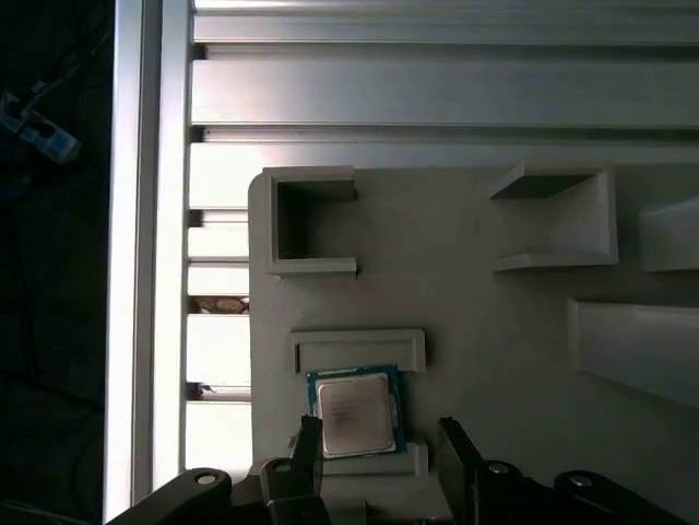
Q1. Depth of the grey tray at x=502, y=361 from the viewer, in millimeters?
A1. roughly 190 millimeters

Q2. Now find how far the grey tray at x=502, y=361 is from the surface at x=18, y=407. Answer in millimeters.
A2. roughly 1232 millimeters

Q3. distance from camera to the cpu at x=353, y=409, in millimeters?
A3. roughly 177 millimeters

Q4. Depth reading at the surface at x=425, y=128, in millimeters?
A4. roughly 201 millimeters

